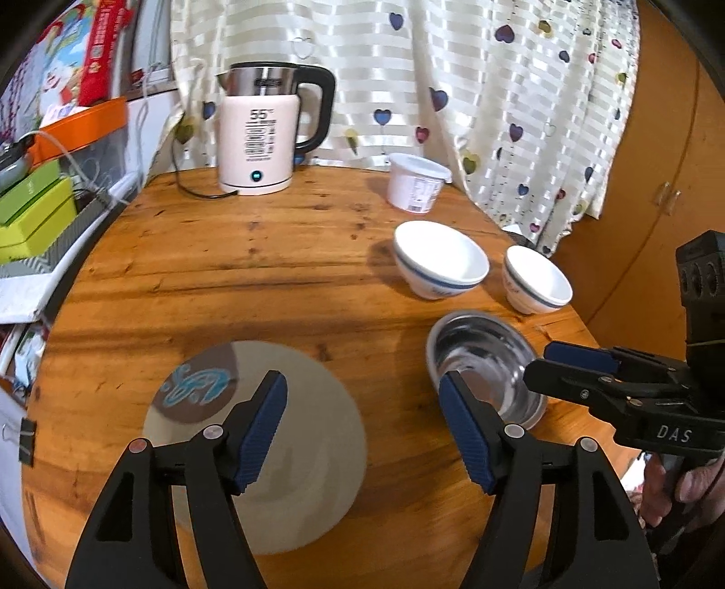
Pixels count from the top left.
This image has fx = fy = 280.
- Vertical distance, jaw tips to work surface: 3.6 inches
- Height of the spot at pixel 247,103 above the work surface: 6.4 inches
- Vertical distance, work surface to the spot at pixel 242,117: 5.5 inches
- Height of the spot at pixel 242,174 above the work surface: 1.5 inches
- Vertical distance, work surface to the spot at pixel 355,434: 1.2 inches
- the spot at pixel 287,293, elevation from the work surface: 0.0 inches
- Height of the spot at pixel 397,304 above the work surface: 0.0 inches
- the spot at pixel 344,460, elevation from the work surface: 1.2 inches
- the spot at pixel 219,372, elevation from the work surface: 1.1 inches
